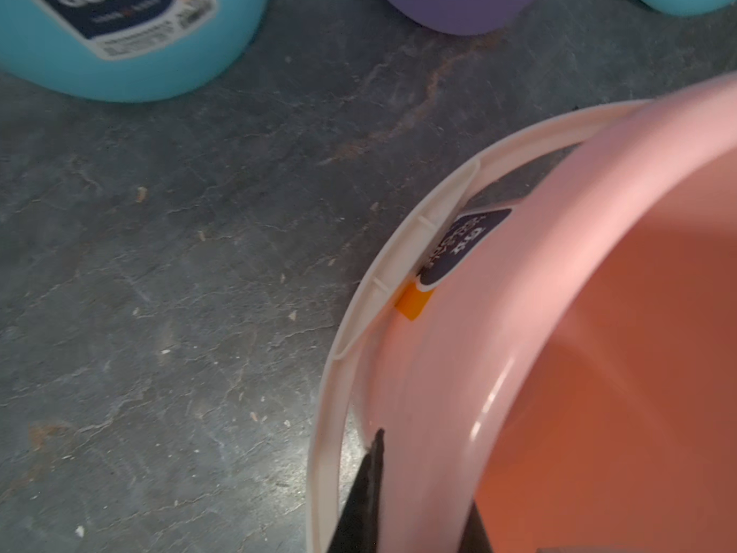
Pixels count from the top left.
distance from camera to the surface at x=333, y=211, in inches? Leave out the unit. 9.8
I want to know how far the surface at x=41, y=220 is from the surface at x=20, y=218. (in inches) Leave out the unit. 0.4
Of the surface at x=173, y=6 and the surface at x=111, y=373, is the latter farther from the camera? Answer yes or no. yes
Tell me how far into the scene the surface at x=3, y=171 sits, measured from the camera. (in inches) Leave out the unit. 8.8
